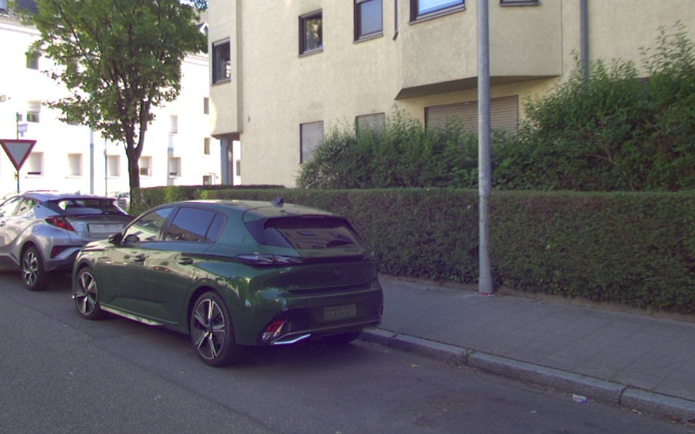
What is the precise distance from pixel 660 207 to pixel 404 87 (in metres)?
5.76

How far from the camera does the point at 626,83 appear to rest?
853 cm

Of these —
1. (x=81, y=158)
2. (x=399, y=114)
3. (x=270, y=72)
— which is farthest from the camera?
(x=81, y=158)

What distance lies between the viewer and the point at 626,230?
6.90 metres

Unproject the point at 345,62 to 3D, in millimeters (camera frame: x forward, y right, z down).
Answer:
(13890, -74, -3548)

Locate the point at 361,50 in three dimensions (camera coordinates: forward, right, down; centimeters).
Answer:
(1351, 31, -371)

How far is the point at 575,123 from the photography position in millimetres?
8253

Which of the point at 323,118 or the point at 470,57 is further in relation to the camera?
the point at 323,118

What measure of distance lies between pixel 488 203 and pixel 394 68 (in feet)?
19.1

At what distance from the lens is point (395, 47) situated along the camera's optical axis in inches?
490

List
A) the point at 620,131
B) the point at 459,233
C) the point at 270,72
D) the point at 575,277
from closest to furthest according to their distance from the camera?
1. the point at 575,277
2. the point at 620,131
3. the point at 459,233
4. the point at 270,72

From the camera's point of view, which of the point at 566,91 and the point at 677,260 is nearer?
the point at 677,260

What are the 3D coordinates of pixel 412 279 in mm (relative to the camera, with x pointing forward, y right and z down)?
(9052, 933, 889)

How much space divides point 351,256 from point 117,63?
15225 millimetres

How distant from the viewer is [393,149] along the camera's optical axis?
10.6 m

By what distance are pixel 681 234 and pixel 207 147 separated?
136 feet

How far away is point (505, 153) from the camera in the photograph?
940 cm

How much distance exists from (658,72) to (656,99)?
42cm

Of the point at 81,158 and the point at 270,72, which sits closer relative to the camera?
the point at 270,72

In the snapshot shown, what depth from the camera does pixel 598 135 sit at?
26.8ft

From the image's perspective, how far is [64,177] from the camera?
3464cm

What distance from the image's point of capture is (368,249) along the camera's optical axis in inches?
225

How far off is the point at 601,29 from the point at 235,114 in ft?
32.3
